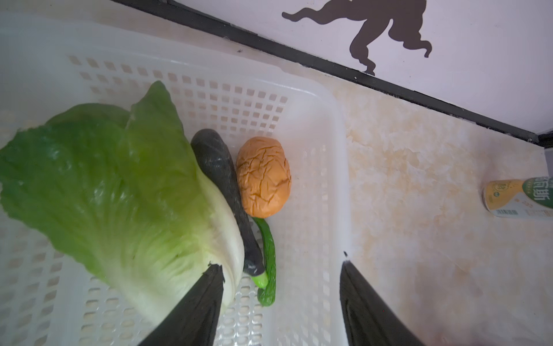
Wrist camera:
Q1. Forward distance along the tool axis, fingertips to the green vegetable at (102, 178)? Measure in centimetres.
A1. 3.0 centimetres

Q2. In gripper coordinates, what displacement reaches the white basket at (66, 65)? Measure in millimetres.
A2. 145 millimetres left, 85 millimetres up, 87 millimetres forward

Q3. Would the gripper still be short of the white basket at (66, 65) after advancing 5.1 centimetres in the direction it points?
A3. yes

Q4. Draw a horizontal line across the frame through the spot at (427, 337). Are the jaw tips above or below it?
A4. above

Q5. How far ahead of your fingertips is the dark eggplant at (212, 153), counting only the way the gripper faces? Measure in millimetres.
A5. 119 millimetres

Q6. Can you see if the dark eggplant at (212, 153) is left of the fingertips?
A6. yes

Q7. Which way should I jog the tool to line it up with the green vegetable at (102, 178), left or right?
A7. left

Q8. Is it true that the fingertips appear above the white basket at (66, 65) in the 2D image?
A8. no

